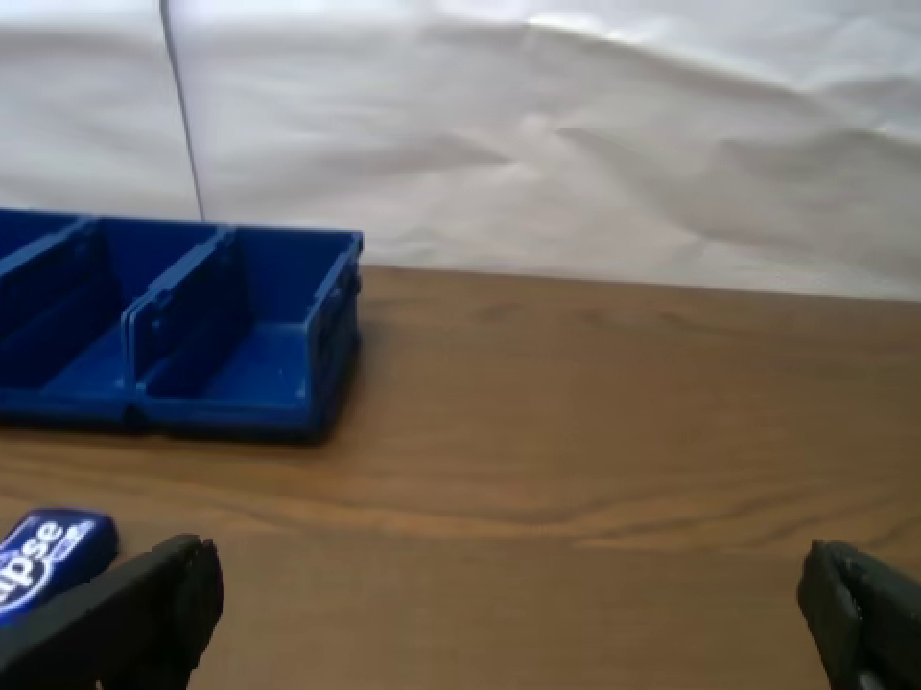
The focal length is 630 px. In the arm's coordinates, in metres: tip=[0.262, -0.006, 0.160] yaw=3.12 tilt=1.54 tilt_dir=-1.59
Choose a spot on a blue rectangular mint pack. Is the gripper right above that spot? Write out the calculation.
Blue rectangular mint pack: pixel (56, 549)
Where the gripper would land: below the picture
Error right in the picture ≈ -0.192 m
Error up in the picture ≈ 0.115 m
Picture right, in the arm's axes = (cos(yaw), sin(yaw)) = (cos(3.12), sin(3.12)) = (-1.000, 0.022)
Picture up, in the arm's axes = (-sin(yaw), cos(yaw)) = (-0.022, -1.000)
Move = error right × picture right + error up × picture up = -0.192 × (-1.000, 0.022) + 0.115 × (-0.022, -1.000) = (0.189, -0.119) m
Target = tip + move = (0.262, -0.006) + (0.189, -0.119) = (0.451, -0.125) m
Distance to move = √(0.189² + (-0.119)²) = 0.223 m
Lined up (within 0.02 m)? 0.223 ≥ 0.02, so no
